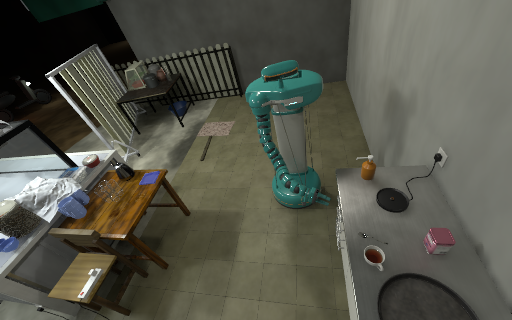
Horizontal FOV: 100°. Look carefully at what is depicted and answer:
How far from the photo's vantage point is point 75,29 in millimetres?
13347

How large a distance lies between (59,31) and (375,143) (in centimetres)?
1766.7

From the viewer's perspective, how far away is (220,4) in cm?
367.2

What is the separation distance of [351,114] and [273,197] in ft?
6.310

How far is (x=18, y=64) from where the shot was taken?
1063.3cm

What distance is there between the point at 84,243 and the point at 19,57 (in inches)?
580.03

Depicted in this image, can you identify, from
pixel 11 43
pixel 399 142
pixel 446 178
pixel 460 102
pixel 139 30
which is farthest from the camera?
pixel 11 43

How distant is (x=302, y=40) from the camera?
3861 mm

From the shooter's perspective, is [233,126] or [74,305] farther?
[233,126]

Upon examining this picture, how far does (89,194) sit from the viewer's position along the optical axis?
84.13 inches

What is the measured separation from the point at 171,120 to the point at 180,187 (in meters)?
2.113

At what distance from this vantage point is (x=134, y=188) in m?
2.058

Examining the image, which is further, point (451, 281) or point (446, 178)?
point (446, 178)

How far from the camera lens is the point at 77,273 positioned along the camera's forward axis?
68.61 inches

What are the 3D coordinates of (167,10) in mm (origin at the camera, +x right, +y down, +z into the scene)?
(-1572, -2656, 3854)

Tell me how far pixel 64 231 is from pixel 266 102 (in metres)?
1.873

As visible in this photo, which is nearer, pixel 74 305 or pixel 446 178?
pixel 446 178

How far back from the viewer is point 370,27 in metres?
2.440

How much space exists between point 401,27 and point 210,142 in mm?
2828

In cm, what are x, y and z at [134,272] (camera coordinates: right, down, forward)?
(-112.5, 104.2, 200.9)

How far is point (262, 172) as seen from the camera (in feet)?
9.415

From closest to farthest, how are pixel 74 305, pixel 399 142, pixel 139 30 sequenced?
pixel 399 142
pixel 74 305
pixel 139 30

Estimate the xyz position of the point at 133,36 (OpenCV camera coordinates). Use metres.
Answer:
(-2.403, -2.422, 4.256)
